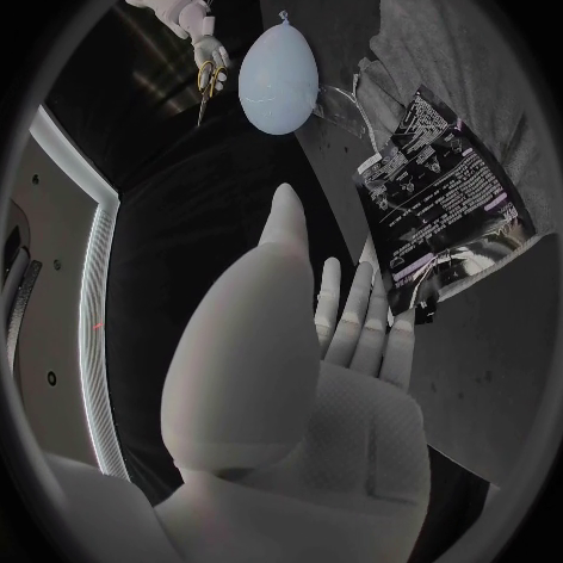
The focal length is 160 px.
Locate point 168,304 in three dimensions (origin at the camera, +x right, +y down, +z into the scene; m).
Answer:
(-0.653, 0.108, 0.799)

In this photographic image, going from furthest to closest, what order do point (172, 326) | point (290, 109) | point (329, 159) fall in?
1. point (172, 326)
2. point (329, 159)
3. point (290, 109)

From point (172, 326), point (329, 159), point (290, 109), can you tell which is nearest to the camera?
point (290, 109)

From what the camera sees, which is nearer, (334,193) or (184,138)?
(334,193)

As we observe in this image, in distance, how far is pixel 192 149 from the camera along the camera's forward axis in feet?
3.345

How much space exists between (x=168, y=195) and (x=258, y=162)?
28.28 inches

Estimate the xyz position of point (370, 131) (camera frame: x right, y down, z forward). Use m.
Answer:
(0.132, -0.179, 0.178)

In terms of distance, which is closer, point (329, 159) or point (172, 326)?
point (329, 159)

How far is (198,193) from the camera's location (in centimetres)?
92.0

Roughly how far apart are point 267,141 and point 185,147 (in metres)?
0.752

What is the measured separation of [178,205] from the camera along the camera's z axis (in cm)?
93.5

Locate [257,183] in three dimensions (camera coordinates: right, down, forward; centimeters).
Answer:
(-14.2, -45.3, 85.7)

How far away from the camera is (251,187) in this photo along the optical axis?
2.813 feet

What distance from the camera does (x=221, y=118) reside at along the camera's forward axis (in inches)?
40.23

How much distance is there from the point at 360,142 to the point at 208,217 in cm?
87.0

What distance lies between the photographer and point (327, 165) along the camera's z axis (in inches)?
14.32

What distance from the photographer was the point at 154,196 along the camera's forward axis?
1.019m

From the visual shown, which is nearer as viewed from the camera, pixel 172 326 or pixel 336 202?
pixel 336 202

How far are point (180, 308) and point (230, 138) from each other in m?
0.981

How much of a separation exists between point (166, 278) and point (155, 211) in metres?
0.514

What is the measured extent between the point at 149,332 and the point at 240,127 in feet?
4.231

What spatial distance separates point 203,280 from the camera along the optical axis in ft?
2.610

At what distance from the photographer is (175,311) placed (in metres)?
0.784
